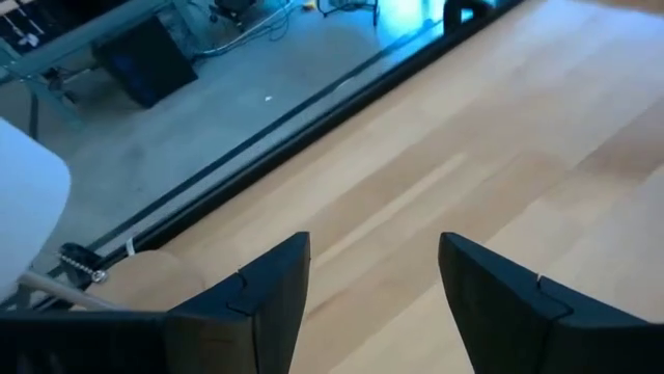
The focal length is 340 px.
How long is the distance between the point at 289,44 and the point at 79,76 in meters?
2.257

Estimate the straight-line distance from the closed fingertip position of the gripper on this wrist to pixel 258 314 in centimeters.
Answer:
5.5

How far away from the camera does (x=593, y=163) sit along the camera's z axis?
0.322 meters

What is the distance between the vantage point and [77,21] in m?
2.459

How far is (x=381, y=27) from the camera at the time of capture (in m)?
2.365

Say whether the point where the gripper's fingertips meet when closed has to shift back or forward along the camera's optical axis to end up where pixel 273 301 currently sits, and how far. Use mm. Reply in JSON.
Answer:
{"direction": "back", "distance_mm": 42}

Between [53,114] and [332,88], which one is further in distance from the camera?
[53,114]

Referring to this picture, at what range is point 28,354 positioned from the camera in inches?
1.39

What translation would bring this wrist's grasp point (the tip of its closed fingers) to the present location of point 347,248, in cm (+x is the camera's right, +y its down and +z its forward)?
(0.1, 3.8, 22.3)

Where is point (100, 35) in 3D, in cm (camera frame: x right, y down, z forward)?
(-171.5, -112.9, 242.5)

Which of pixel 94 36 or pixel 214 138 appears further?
pixel 94 36

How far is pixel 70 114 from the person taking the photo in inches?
107.62

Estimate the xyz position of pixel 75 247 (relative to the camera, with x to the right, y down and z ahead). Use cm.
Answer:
(-31.1, 6.8, 39.8)

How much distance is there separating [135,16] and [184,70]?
47.7cm

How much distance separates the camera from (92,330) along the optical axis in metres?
0.034

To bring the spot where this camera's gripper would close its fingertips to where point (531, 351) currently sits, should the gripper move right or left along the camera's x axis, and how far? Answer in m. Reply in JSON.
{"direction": "right", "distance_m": 0.027}

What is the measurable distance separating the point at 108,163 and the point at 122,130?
353 mm

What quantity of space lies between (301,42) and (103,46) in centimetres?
136.8

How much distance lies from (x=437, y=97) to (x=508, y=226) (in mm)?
206

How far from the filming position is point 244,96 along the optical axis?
2.283m

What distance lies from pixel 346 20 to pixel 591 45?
8.005ft

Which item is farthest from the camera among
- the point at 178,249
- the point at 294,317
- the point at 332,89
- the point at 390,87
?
the point at 332,89

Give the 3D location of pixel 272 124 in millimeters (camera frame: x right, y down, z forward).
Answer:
(-375, -396, 2001)

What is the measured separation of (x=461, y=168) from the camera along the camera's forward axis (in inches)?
14.10

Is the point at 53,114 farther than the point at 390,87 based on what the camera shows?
Yes

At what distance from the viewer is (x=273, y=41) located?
2.690m

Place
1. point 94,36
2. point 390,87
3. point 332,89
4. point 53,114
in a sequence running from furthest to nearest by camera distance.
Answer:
1. point 53,114
2. point 94,36
3. point 332,89
4. point 390,87
